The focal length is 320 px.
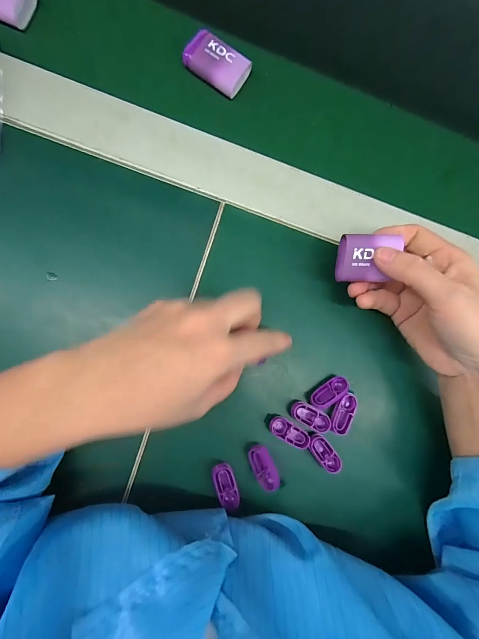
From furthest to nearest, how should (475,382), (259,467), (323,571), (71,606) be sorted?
(259,467)
(475,382)
(323,571)
(71,606)

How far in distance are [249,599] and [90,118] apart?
34.5 cm

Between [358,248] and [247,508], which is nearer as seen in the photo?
[358,248]

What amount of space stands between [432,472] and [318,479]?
10.0 cm

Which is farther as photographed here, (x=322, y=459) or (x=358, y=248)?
(x=322, y=459)

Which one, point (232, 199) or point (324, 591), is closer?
point (324, 591)

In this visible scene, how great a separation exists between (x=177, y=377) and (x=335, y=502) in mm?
192

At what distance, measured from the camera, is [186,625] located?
0.462 feet

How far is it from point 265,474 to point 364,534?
0.352ft

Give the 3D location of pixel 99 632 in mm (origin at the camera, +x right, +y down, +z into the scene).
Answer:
(-65, 144, 145)

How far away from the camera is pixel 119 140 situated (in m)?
0.25

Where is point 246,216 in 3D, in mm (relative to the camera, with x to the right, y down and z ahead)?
(6, -86, 262)

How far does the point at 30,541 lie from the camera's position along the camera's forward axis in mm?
181

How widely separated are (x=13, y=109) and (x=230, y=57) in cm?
17.4

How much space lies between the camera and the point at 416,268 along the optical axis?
0.20m

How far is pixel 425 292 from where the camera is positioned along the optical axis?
203 mm

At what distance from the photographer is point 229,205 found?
26.1cm

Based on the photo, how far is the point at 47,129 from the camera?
0.24 metres

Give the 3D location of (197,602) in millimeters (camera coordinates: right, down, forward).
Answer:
(-20, 134, 149)

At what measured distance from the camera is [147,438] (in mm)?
243

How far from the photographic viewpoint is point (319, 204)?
271 mm

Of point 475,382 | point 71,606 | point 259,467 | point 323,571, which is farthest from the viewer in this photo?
point 259,467

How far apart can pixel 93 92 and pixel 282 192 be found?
16.8 centimetres
